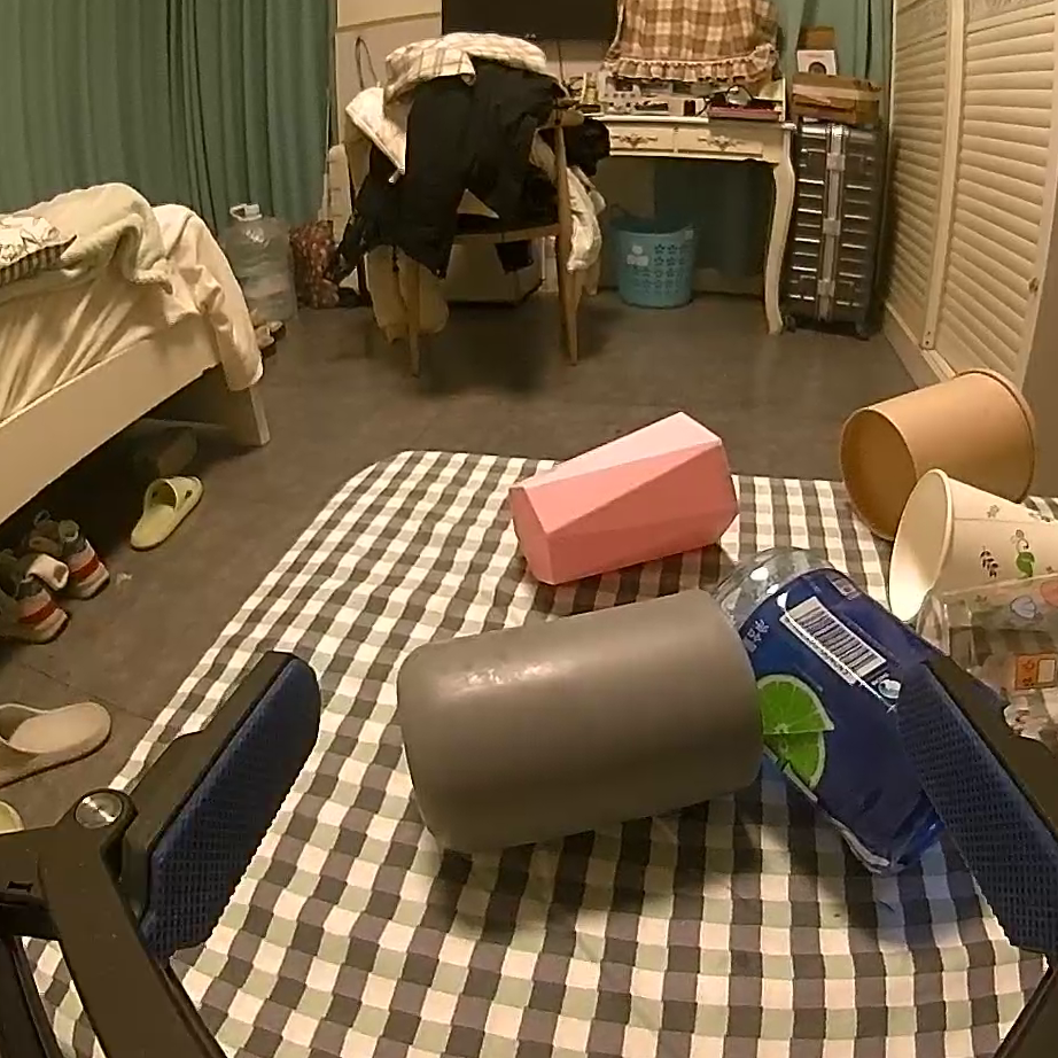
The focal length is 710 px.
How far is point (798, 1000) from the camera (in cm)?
15.4
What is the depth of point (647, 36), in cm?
214.5
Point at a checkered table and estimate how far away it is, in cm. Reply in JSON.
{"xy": [633, 994], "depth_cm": 15.9}
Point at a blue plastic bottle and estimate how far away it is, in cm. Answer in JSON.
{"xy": [835, 706], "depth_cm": 19.1}
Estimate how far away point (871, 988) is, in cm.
15.4
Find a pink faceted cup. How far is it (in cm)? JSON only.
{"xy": [621, 510], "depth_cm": 31.6}
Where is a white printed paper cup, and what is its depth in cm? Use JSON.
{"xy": [981, 551], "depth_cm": 26.7}
